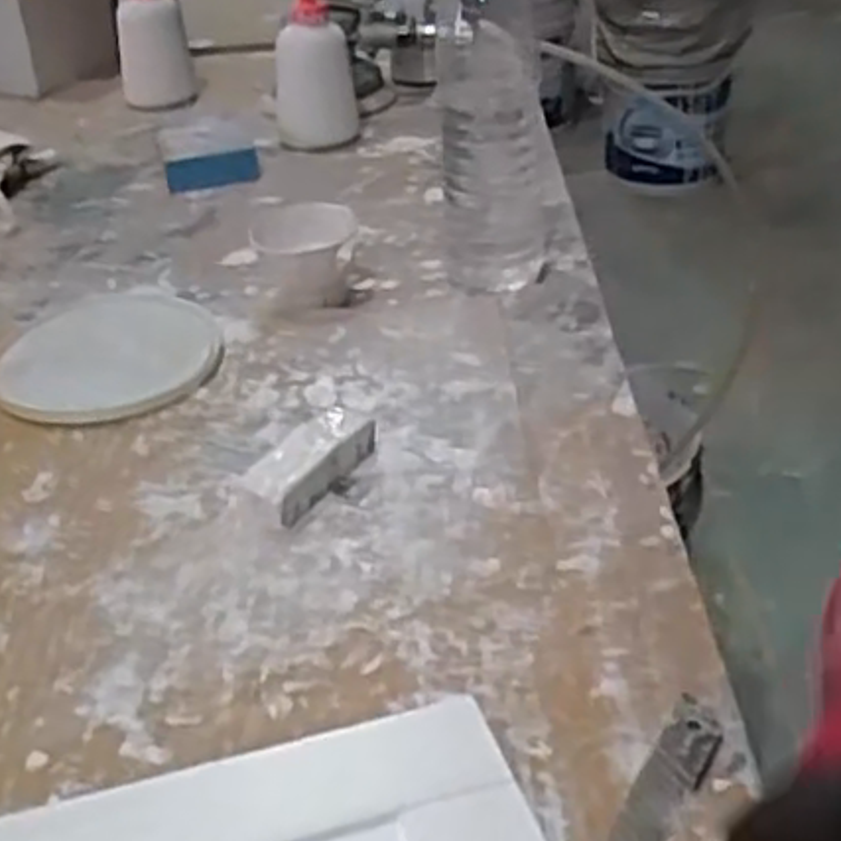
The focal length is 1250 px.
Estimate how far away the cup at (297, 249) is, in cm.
74.7
